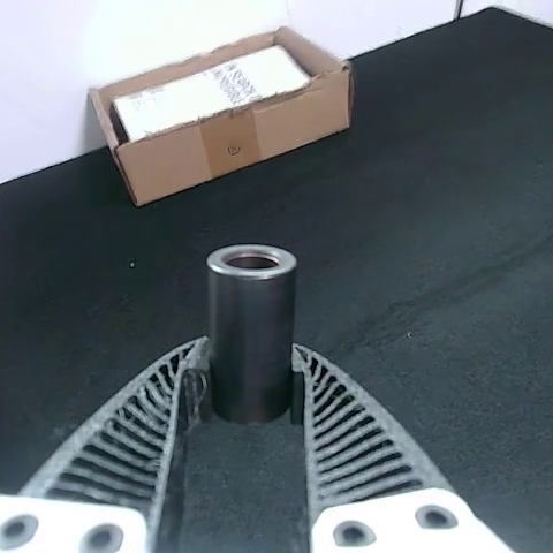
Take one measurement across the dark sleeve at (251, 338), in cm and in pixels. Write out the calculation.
Actual size: about 4.3 cm
Opposite edges: (251, 244), (251, 423)
Apparent size = 423 - 244 = 179 px
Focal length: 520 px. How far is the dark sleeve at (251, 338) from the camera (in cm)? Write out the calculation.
Distance = focal length * actual size / apparent size = 520 * 4.3 / 179 = 12.5 cm
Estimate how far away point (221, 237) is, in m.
0.350
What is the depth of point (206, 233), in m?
0.356
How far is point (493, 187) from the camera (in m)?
0.335
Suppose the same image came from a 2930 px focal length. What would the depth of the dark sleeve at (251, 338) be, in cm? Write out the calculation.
Distance = focal length * actual size / apparent size = 2930 * 4.3 / 179 = 70.4 cm
